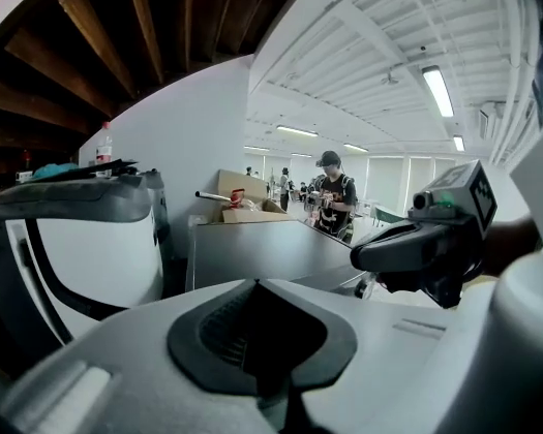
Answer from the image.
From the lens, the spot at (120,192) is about 0.31 meters away.
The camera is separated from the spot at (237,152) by 1.68 meters.
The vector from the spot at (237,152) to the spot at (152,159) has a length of 0.93 meters.
